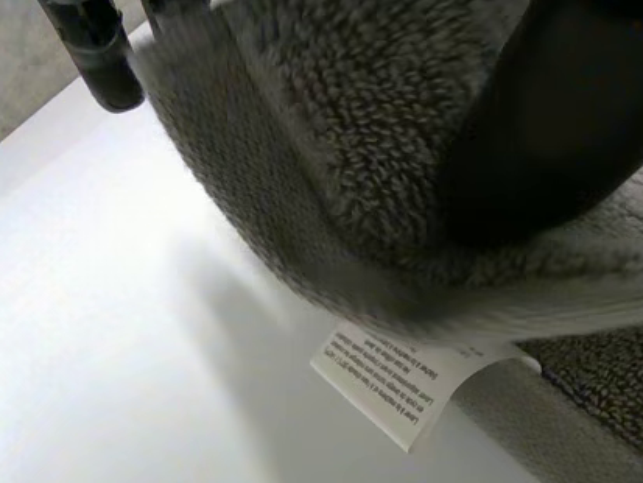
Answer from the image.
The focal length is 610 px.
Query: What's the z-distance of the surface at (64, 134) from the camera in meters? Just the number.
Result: 0.48
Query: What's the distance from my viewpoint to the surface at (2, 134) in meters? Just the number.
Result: 0.56
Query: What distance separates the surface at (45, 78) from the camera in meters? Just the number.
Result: 0.57
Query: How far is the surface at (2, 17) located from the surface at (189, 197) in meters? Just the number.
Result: 0.34
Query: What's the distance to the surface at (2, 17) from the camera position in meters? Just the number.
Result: 0.53
